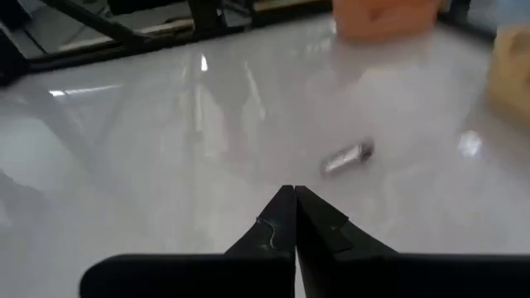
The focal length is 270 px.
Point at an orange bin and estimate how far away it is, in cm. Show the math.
Pixel: (373, 20)
Edge pixels: (335, 20), (435, 20)
Apparent size = 435 - 335 = 100 px
Physical size ≈ 14.8 cm
Depth = focal length · physical size / apparent size = 270 · 14.8 / 100 = 40.0 cm
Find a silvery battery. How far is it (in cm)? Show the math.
Pixel: (352, 156)
Edge pixels: (320, 168), (373, 147)
Apparent size = √((373 - 320)² + (168 - 147)²) = 57 px
Physical size ≈ 5.1 cm
Depth = focal length · physical size / apparent size = 270 · 5.1 / 57 = 24.2 cm
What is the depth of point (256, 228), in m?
0.069
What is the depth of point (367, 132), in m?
0.263
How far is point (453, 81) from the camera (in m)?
0.306
